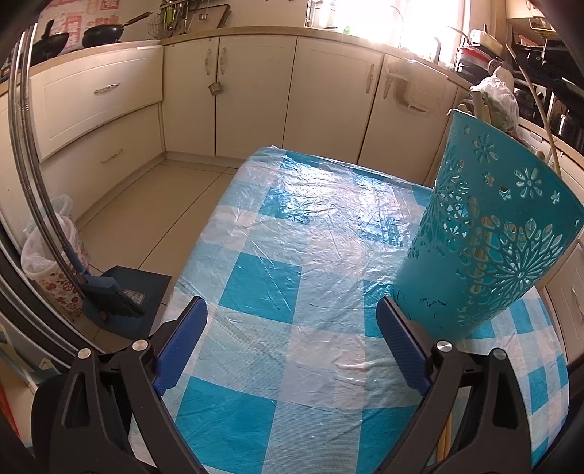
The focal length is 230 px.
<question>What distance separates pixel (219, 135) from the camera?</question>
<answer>1041 mm</answer>
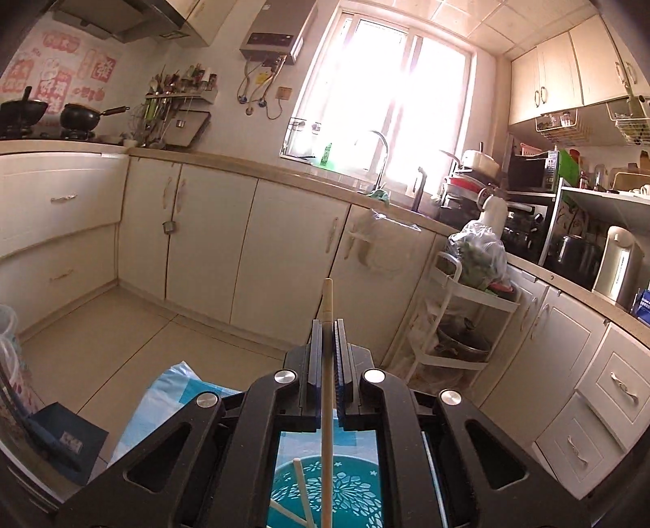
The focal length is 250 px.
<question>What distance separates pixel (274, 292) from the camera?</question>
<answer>1016 mm</answer>
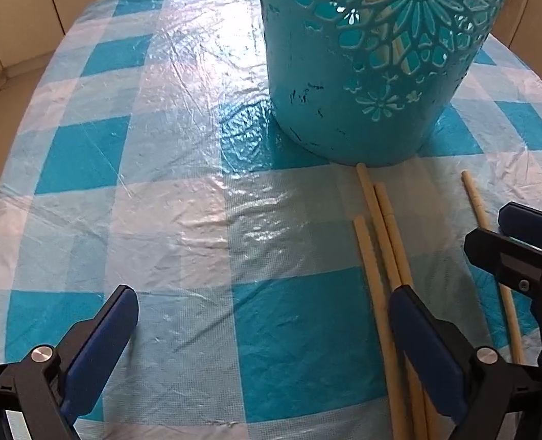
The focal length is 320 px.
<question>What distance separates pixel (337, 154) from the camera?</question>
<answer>152 mm</answer>
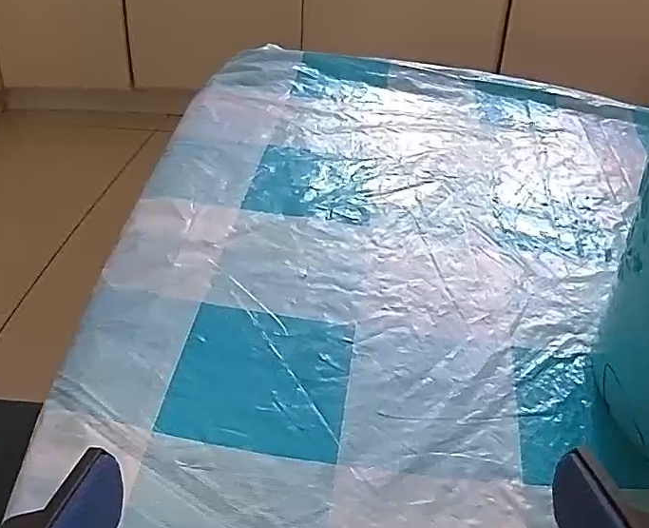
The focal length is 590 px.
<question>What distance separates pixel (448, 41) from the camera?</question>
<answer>988 mm</answer>
